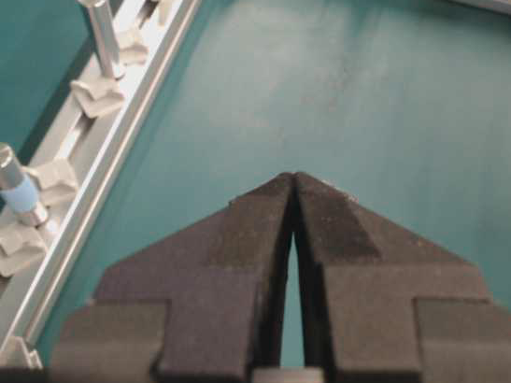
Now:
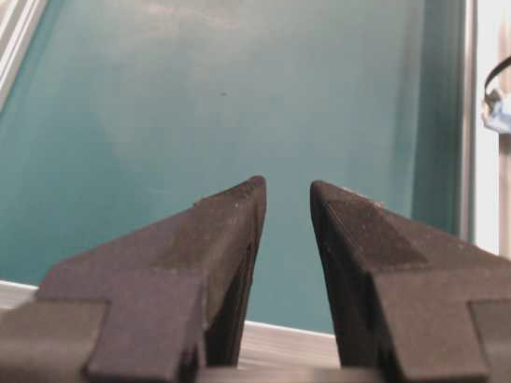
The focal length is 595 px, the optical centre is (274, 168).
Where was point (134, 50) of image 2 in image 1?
[238, 170]
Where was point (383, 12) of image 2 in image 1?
[505, 149]
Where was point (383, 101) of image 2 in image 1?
[504, 253]
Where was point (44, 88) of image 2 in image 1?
[140, 204]
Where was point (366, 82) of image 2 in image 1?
[486, 229]
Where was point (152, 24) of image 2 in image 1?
[258, 142]
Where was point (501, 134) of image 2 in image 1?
out of view
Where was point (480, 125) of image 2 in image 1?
out of view
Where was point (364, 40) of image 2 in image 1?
[484, 180]
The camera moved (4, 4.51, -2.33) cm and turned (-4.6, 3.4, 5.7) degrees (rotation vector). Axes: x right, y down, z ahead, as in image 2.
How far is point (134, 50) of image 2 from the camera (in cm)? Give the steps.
Match in image 1: (238, 170)
Lens distortion: small
Without the rotation = (238, 170) rotated by (4.6, -3.4, -5.7) degrees = (200, 127)
Disparity in y = 127 - 50 = 77 px
Pixels from centre = 127 - 168 = -41 px
Depth = (focal length * move down - pixels from centre * move ahead) / disparity = (595 * 4.51 - (-41) * (-2.33)) / 77 = (2683.45 - 95.53) / 77 = 2587.92 / 77 = 33.6 cm
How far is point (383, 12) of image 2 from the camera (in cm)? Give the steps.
Match in image 1: (505, 149)
Lens distortion: small
Without the rotation = (505, 149) rotated by (4.6, -3.4, -5.7) degrees = (461, 81)
Disparity in x = 461 - 383 = 78 px
Pixels from centre = 461 - 274 = 187 px
Depth = (focal length * move right - pixels from centre * move ahead) / disparity = (595 * 4 - 187 * (-2.33)) / 78 = (2380 - (-435.71)) / 78 = 2815.71 / 78 = 36.1 cm
